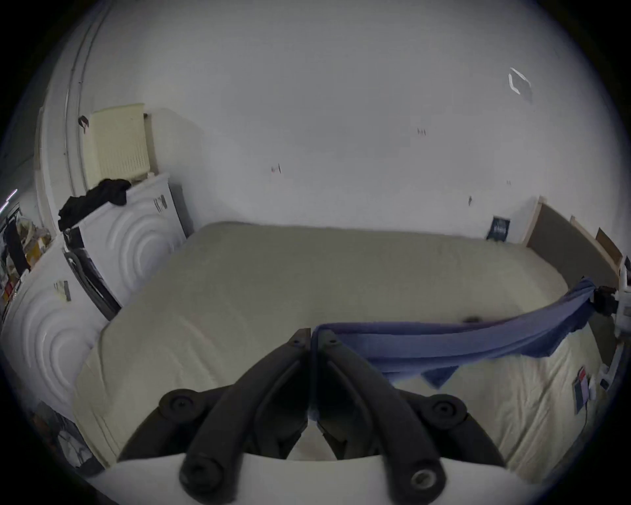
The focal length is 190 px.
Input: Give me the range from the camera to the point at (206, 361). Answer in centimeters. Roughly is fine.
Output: roughly 32 centimeters
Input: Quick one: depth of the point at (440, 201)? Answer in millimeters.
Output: roughly 748 millimeters
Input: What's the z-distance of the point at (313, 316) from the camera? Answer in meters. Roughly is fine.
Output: roughly 0.44 meters
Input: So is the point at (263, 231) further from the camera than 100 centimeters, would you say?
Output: nope
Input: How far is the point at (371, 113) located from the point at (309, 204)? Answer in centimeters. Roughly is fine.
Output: roughly 50 centimeters
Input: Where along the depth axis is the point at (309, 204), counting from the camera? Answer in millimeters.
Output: roughly 860 millimeters
